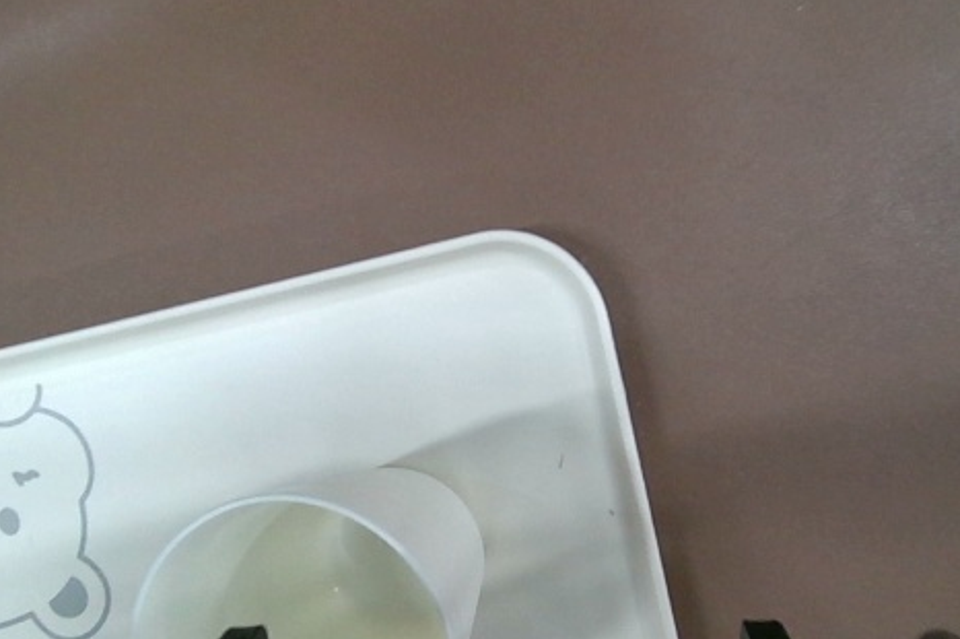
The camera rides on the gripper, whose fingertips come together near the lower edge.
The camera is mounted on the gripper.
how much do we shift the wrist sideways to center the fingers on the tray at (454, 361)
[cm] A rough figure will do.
2 to the left
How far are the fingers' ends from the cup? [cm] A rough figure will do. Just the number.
11
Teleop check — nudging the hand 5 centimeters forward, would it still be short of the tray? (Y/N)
Y
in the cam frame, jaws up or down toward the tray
up
